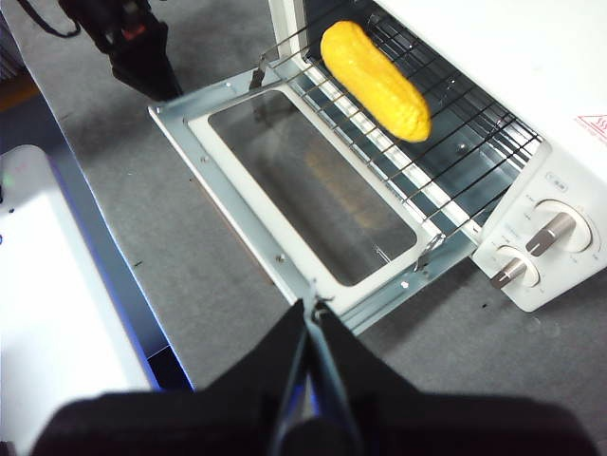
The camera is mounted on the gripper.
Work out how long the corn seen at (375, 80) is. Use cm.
13.3 centimetres
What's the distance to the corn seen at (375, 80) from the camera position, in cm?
35.2 centimetres
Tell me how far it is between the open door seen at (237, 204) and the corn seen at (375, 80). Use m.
0.152 metres
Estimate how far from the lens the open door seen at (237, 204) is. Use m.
0.346 metres
